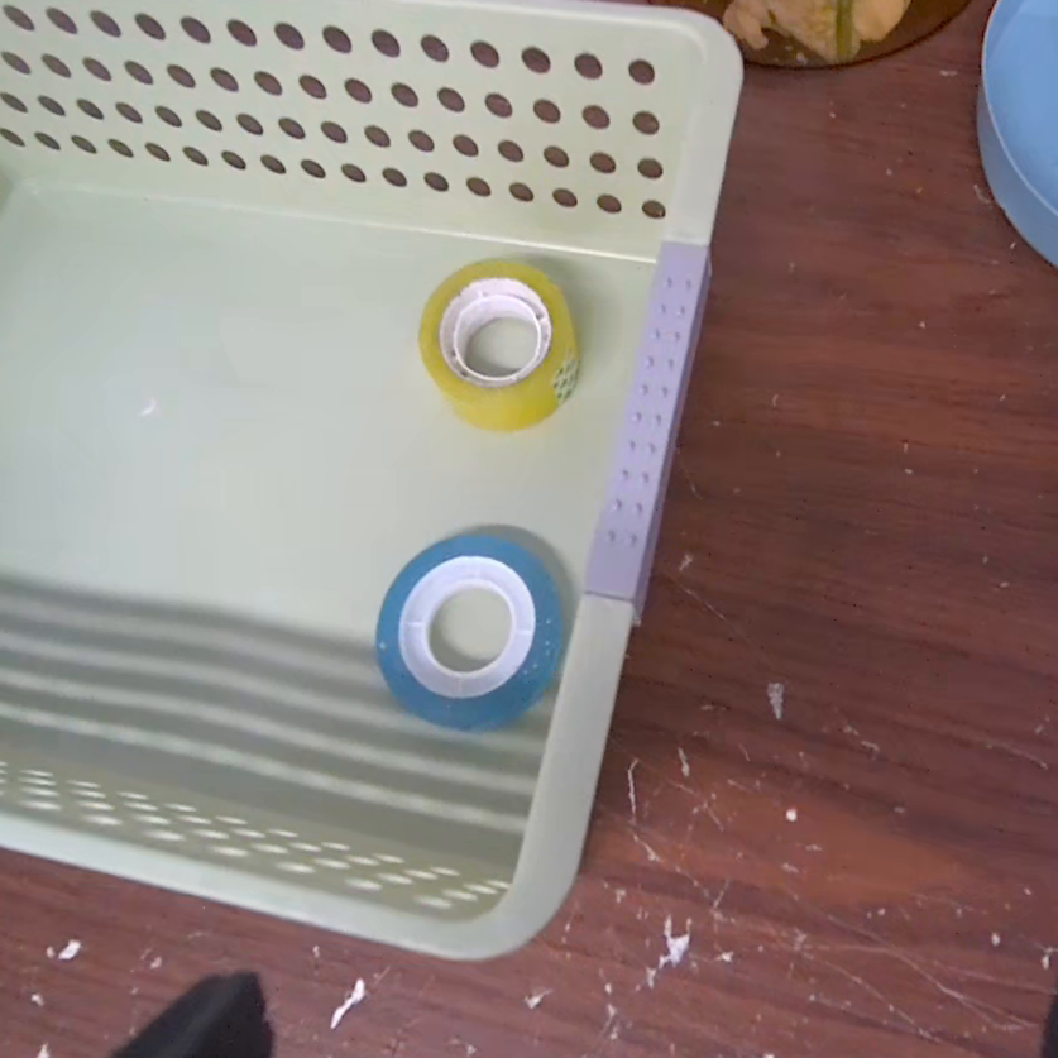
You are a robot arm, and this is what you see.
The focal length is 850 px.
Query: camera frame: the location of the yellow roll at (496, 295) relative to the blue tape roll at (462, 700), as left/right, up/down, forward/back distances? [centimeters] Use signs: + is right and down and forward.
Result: [0.5, -11.9, 3.1]
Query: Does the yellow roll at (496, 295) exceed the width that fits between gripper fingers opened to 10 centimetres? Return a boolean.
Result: false
